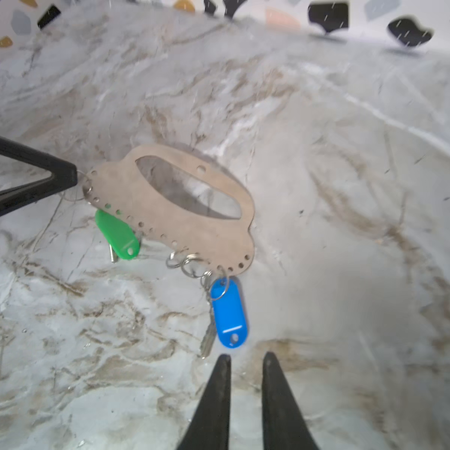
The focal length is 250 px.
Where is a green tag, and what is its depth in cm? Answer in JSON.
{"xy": [118, 233], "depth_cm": 21.0}
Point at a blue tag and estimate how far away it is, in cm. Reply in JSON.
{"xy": [230, 321], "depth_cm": 18.7}
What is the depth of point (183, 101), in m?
0.31
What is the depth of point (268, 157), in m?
0.25
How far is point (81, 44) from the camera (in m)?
0.41
